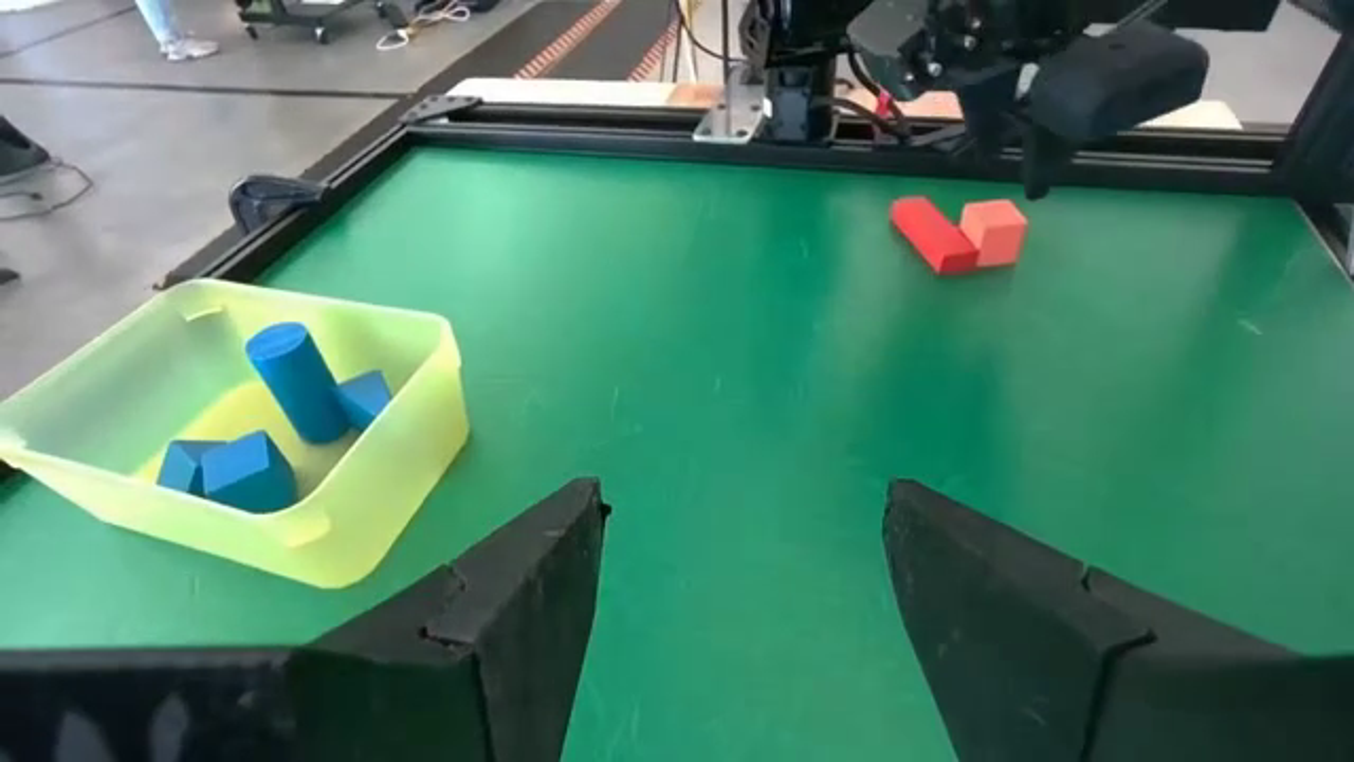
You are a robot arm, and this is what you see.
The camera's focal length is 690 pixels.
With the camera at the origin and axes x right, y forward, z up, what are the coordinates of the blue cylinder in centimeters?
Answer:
(-19.4, 33.1, 1.7)
